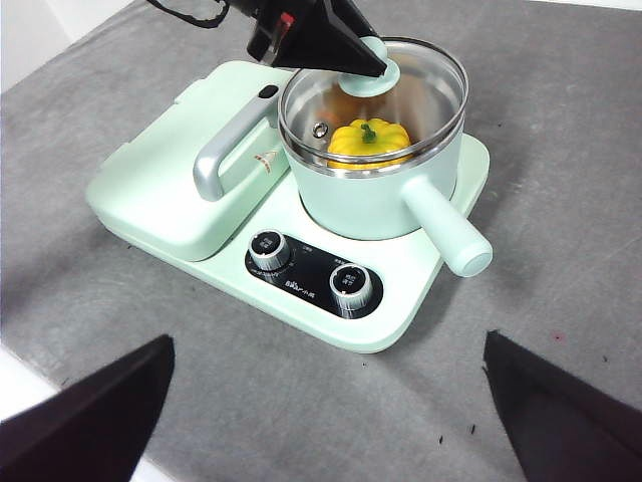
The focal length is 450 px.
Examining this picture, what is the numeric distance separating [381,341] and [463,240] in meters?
0.102

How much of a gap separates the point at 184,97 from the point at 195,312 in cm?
25.3

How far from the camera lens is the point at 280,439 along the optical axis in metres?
0.367

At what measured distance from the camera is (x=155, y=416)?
0.112m

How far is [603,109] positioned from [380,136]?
30.5 cm

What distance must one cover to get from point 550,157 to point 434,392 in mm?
296

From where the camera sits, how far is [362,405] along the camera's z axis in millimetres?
373

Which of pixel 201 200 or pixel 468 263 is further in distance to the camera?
pixel 201 200

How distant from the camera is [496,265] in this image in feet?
1.412

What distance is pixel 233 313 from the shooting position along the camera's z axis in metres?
0.445

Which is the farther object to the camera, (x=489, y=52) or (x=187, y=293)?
(x=489, y=52)

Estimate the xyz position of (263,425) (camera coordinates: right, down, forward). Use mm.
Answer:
(-54, 154, 376)

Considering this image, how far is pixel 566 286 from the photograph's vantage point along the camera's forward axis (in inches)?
16.02

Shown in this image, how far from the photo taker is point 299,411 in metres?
0.378

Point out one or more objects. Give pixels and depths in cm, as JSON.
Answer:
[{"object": "small steamer", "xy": [372, 206], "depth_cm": 36.4}, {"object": "yellow-orange pumpkin", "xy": [370, 142], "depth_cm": 40.1}, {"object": "lid", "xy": [420, 79], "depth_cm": 38.6}]

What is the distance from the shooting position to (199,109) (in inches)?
19.99

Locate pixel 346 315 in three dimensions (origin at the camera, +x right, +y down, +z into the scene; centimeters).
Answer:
(1.4, 6.1, 36.0)

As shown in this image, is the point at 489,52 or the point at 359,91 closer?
the point at 359,91
